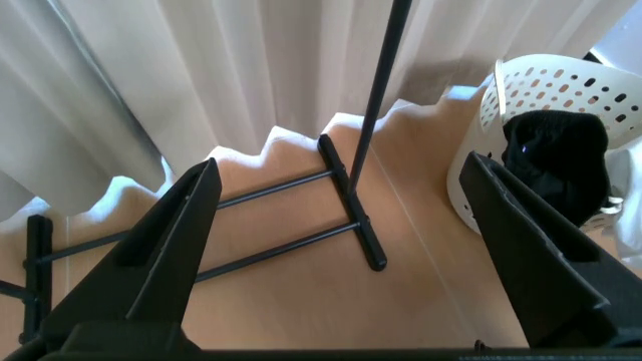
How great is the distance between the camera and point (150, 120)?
645mm

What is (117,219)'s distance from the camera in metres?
0.820

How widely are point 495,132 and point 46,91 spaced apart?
0.809 meters

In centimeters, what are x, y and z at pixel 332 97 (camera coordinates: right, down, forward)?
(4.2, -21.9, 88.4)

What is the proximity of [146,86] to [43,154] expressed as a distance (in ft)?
0.895

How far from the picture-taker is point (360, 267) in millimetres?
779

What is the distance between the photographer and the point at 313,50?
68.8cm

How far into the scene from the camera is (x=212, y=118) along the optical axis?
776mm

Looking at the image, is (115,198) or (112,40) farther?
(115,198)

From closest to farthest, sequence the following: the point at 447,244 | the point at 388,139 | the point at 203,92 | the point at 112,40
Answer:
the point at 112,40, the point at 203,92, the point at 447,244, the point at 388,139

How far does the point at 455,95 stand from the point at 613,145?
44.3 cm

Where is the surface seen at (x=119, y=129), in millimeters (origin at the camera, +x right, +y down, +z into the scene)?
(-383, -96, 637)

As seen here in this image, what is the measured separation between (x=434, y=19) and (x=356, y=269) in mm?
618

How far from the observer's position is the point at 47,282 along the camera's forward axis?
0.723 m

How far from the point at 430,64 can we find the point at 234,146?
22.44 inches

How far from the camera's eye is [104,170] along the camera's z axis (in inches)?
30.90

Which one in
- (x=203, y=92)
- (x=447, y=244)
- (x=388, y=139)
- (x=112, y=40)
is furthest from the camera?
(x=388, y=139)

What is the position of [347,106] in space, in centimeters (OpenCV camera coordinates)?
(8.9, -21.1, 95.5)

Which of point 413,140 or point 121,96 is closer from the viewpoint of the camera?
point 121,96

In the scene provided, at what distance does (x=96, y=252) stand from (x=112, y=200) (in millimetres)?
136

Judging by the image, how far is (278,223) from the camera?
32.56 inches

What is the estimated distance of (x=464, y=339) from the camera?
708 mm

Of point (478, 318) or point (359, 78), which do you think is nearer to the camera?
point (478, 318)
